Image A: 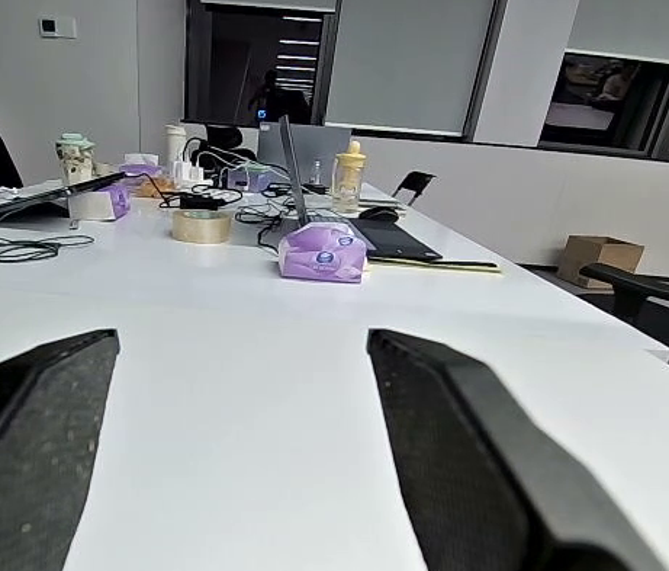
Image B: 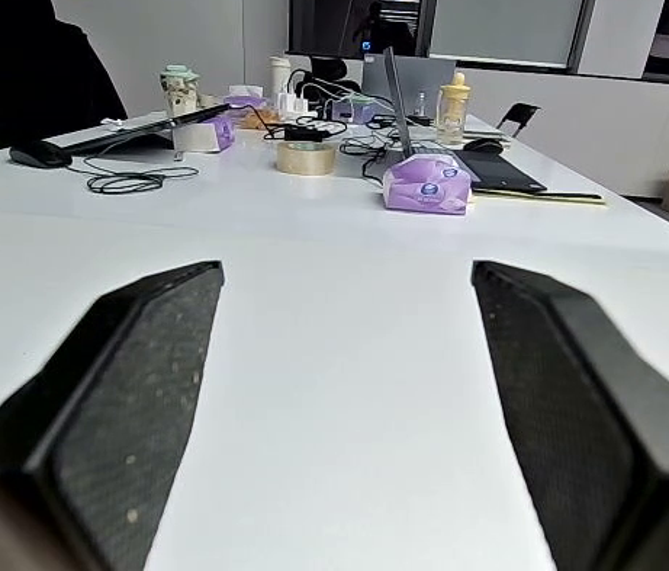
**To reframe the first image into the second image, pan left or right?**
left

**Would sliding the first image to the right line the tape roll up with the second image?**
yes

